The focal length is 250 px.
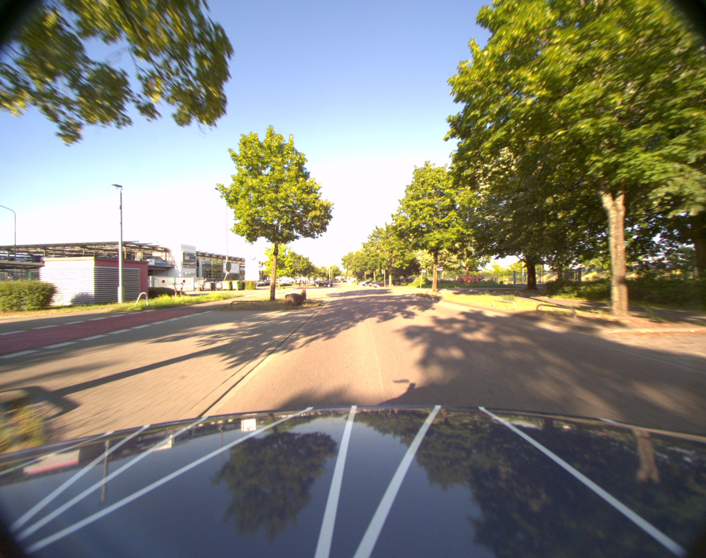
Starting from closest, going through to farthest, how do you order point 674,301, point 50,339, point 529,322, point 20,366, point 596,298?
point 20,366 → point 50,339 → point 529,322 → point 674,301 → point 596,298

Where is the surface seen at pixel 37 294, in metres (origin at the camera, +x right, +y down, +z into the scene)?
(-16.03, 0.64, 12.56)

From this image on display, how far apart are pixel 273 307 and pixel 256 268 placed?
28.2 metres

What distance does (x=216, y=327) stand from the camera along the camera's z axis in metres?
8.49

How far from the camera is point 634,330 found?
6.66 metres

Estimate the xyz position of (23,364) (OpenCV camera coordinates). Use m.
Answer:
(-6.39, 1.59, 4.79)

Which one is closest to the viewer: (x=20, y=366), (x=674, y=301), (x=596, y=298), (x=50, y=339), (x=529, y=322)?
(x=20, y=366)

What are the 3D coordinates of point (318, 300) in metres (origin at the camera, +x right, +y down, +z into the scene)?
(-2.83, 1.49, 19.57)

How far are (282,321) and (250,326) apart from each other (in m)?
1.46

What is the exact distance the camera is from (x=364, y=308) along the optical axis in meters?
13.8

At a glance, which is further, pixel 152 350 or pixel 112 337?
pixel 112 337

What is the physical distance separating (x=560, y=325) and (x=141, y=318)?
15.1 metres

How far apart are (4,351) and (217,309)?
699 centimetres

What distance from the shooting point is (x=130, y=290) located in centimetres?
1745

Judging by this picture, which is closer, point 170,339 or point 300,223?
point 170,339

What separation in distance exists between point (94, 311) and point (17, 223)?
53371mm

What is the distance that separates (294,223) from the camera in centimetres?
1618

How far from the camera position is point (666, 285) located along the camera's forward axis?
407 inches

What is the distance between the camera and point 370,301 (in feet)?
59.3

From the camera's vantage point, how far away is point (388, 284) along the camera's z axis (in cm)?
4965

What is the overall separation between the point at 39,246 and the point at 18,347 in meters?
65.9

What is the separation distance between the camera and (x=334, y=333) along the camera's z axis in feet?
25.2

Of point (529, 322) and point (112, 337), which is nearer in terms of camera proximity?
point (112, 337)
